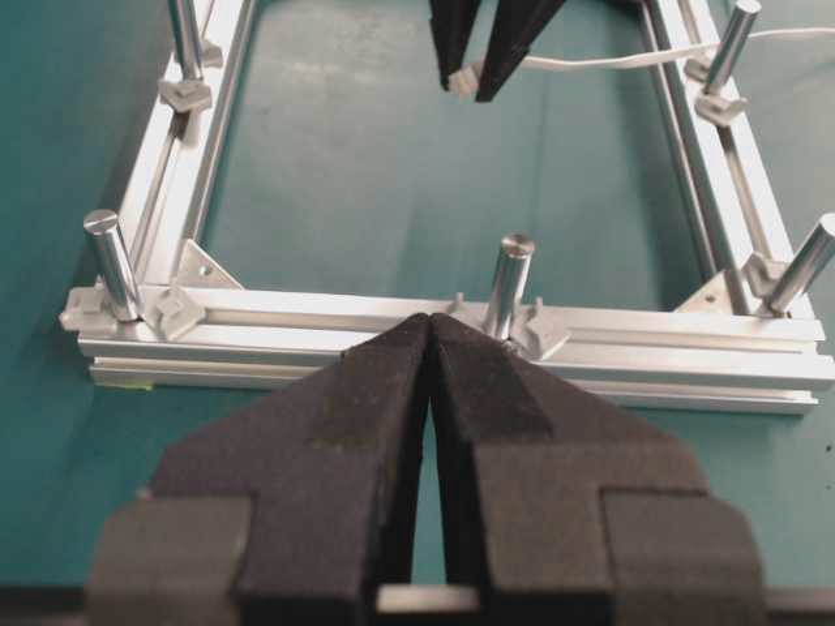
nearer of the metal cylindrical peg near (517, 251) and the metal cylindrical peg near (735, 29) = the metal cylindrical peg near (517, 251)
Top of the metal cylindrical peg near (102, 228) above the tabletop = 8.2 centimetres
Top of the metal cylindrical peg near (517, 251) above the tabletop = 8.0 centimetres
